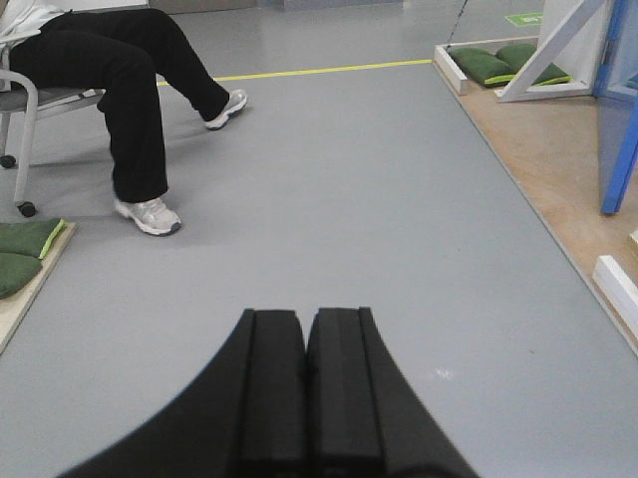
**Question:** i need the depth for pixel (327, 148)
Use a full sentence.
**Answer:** The depth at pixel (327, 148) is 6.8 feet.

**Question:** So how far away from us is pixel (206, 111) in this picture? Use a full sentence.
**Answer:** Relative to the camera, pixel (206, 111) sits at a depth of 7.4 feet.

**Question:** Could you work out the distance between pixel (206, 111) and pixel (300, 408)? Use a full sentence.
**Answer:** A string stretched from pixel (206, 111) to pixel (300, 408) would measure 7.4 feet.

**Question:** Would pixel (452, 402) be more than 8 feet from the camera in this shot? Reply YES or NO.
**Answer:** NO

